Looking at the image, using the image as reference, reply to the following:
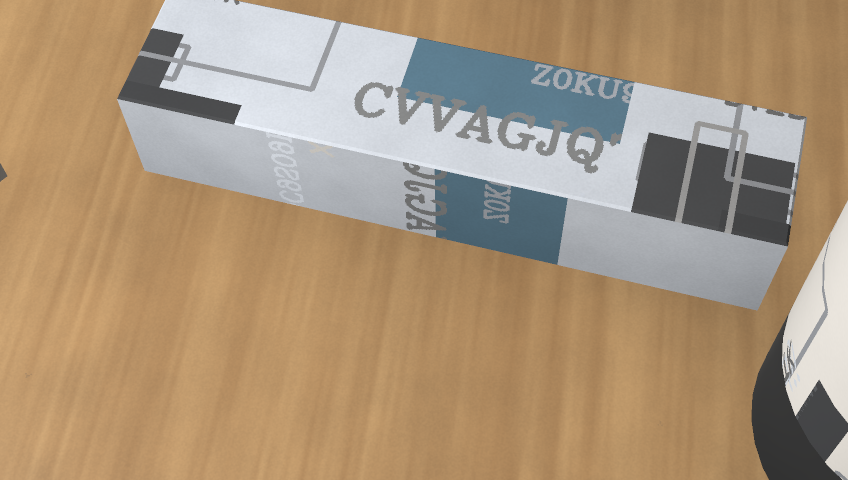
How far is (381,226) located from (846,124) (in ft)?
0.533

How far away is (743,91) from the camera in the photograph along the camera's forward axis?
43.2 cm

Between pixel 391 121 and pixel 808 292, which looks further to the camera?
pixel 391 121

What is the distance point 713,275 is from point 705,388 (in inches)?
1.35

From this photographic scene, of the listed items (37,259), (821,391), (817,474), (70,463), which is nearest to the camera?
(821,391)

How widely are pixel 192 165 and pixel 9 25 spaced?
10.3cm

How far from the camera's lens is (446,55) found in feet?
1.275

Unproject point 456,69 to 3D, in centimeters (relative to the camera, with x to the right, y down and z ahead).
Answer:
(1.0, -5.3, 38.6)

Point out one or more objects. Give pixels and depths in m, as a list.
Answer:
- box [469, 146]: 0.371 m

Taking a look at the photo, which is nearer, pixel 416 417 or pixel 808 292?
pixel 808 292

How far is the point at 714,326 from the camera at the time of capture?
0.387 metres

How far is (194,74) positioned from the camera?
0.387m

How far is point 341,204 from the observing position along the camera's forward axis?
0.402 metres

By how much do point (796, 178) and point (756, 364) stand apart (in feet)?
0.193

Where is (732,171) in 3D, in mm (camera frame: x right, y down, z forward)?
(91, -20, 365)

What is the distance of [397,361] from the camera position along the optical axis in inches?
15.07

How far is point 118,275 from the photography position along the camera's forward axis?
0.400m

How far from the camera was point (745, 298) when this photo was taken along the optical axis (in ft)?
1.260
